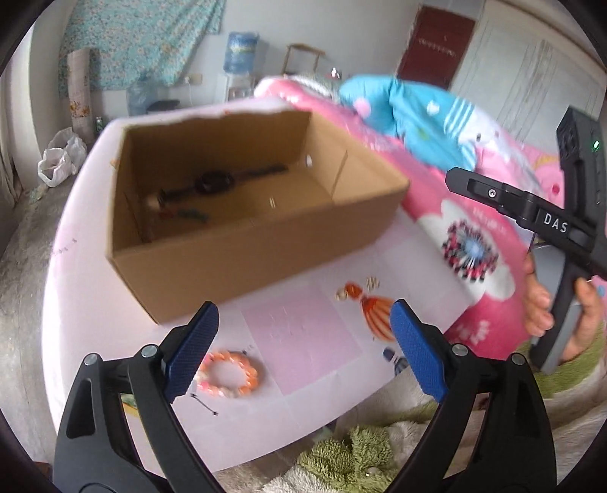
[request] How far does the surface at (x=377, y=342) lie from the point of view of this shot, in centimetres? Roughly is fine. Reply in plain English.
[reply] Relative to the camera, the surface at (x=377, y=342) sits at a depth of 23 centimetres.
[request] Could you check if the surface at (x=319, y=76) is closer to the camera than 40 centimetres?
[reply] nope
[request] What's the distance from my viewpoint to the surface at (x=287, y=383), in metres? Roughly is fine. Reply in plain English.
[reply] In camera coordinates, the surface at (x=287, y=383) has a depth of 0.18 metres.
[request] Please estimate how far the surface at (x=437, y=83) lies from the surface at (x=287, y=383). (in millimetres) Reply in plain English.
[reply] The vector from the surface at (x=437, y=83) to the surface at (x=287, y=383) has a length of 3109 millimetres.
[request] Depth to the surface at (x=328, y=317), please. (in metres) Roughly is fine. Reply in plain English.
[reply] From the viewpoint of this photo, the surface at (x=328, y=317) is 0.24 metres away.
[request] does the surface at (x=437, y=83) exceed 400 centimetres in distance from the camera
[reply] nope
